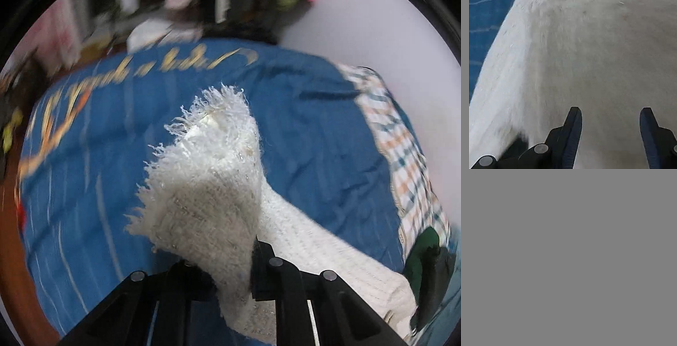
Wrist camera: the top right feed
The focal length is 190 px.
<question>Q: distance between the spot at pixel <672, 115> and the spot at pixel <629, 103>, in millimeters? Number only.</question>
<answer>40</answer>
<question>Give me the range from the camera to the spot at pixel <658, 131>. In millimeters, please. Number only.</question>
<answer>83</answer>
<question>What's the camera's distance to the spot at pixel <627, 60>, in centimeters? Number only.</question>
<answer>16.0</answer>
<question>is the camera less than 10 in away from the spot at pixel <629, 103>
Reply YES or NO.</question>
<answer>YES.</answer>
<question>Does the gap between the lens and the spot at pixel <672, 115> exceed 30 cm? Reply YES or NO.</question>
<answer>NO.</answer>
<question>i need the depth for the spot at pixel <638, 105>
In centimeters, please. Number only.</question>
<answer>16.1</answer>
